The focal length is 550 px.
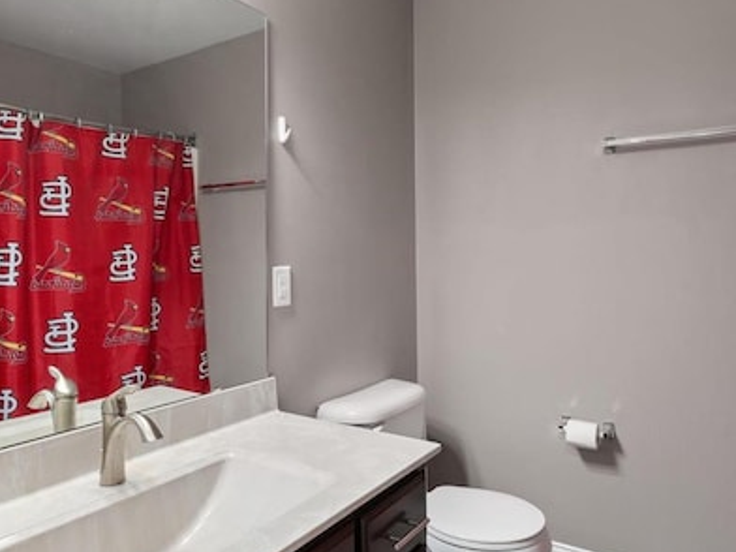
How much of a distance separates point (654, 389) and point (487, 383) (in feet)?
1.98

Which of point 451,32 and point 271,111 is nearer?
point 271,111

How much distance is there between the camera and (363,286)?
2027 millimetres

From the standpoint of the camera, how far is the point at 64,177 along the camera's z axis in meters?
1.14

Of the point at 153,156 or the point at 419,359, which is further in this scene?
the point at 419,359

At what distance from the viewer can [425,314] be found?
7.77 ft

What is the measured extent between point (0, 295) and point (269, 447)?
63 centimetres

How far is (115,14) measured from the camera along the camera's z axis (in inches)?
49.0

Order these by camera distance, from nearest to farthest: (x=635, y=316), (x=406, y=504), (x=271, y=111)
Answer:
(x=406, y=504) → (x=271, y=111) → (x=635, y=316)

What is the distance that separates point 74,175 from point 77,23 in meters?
0.34

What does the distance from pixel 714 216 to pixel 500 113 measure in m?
0.84

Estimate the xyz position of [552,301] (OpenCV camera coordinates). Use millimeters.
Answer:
(695, 92, 2066)

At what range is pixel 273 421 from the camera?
59.2 inches

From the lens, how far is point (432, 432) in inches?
93.2

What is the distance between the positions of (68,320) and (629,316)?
1721mm

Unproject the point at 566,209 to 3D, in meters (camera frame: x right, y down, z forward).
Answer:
(0.74, -0.25, 2.03)

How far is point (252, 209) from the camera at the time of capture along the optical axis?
61.3 inches

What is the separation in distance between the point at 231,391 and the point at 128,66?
0.84 meters

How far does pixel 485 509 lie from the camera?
172 cm

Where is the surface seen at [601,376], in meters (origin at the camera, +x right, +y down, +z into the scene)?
(0.84, 0.36, 1.98)

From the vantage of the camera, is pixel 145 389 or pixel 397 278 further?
pixel 397 278

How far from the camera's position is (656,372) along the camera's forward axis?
1.90 metres

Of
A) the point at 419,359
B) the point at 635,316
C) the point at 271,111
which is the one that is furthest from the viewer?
the point at 419,359
